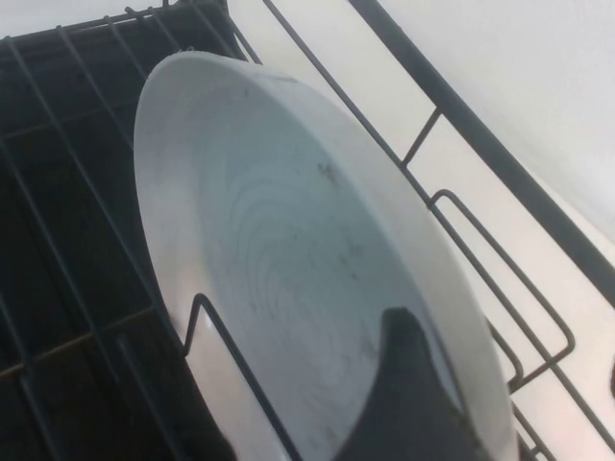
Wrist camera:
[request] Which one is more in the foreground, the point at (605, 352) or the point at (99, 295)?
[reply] point at (99, 295)
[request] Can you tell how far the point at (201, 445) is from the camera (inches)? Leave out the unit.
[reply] 10.2
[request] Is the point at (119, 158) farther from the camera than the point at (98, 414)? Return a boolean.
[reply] true
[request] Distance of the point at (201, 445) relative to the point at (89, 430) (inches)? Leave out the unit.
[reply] 1.9
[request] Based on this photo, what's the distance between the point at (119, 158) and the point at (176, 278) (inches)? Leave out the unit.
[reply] 4.1
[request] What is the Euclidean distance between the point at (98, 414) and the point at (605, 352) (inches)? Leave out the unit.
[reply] 11.1
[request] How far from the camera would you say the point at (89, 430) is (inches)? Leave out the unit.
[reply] 10.0
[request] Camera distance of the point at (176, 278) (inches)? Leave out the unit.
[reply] 10.1
